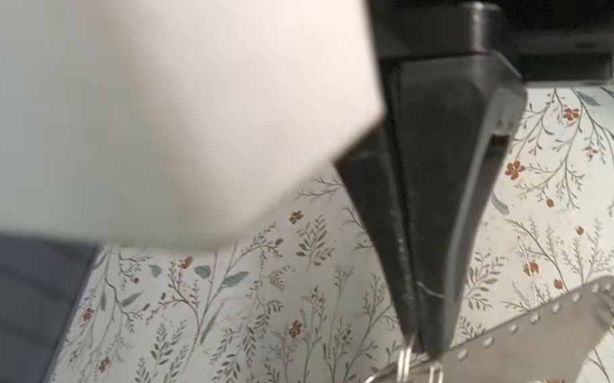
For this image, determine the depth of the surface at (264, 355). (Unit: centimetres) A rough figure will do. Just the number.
45
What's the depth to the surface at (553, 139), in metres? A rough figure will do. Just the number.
0.38
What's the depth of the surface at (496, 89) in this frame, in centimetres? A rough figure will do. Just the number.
9
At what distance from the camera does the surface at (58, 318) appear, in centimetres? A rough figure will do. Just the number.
69
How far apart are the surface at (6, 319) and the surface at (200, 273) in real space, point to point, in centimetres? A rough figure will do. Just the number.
24
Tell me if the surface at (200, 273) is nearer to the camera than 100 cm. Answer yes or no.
yes
